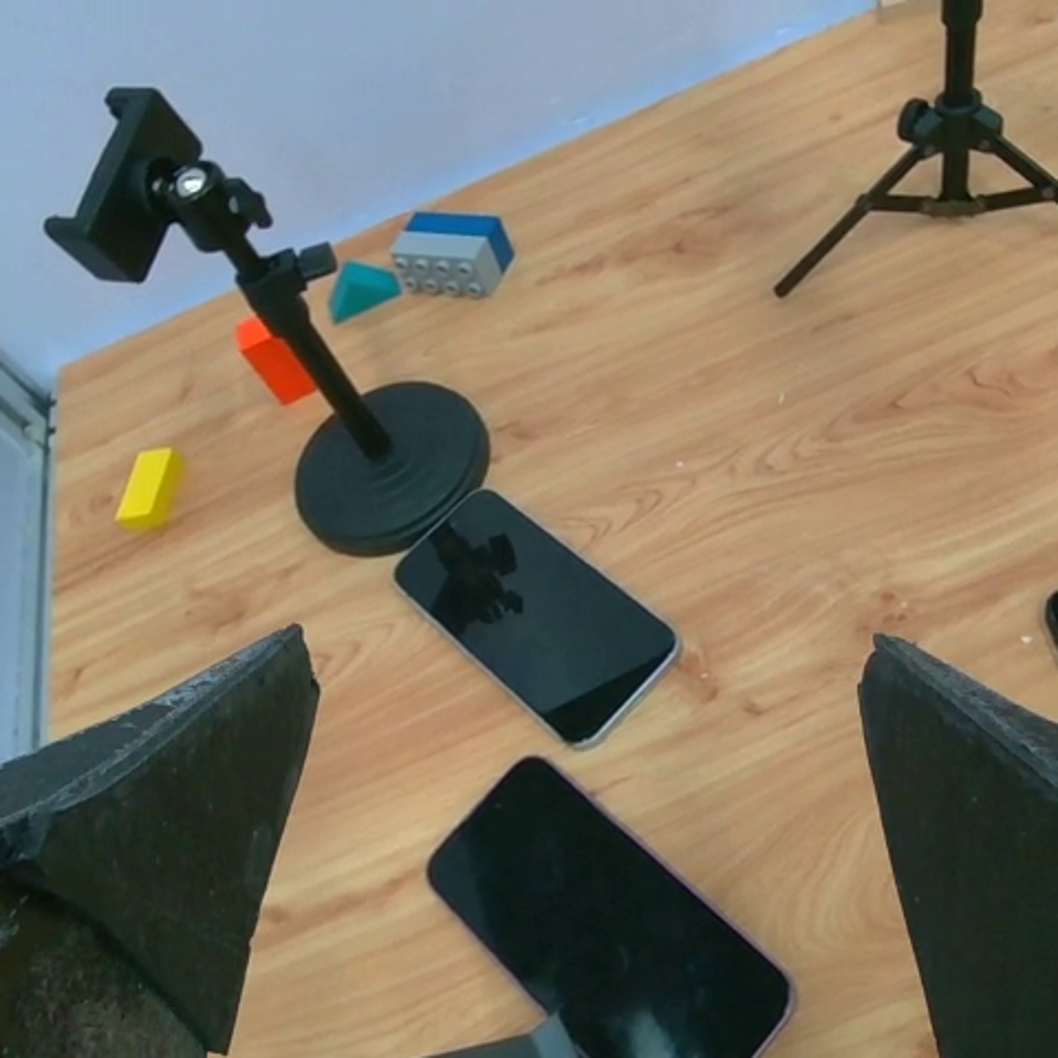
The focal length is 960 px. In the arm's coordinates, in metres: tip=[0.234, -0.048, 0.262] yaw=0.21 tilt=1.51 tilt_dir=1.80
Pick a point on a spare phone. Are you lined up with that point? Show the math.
Spare phone: at (609, 915)
Where the gripper would land if lowered straight down: (772, 968)
Error right in the image ~ -0.061 m
Error up in the image ~ 0.021 m
Image right, in the arm's axes = (cos(yaw), sin(yaw)) = (cos(0.21), sin(0.21)) = (0.978, 0.208)
Image up, in the arm's axes = (-sin(yaw), cos(yaw)) = (-0.208, 0.978)
Move = error right * image right + error up * image up = -0.061 * (0.978, 0.208) + 0.021 * (-0.208, 0.978) = (-0.064, 0.008) m
New position = tip + move = (0.234, -0.048) + (-0.064, 0.008) = (0.170, -0.040) m
Length of the move = sqrt((-0.064)**2 + 0.008**2) = 0.064 m
Lined up (within 0.02 m)? 0.064 >= 0.02, so no
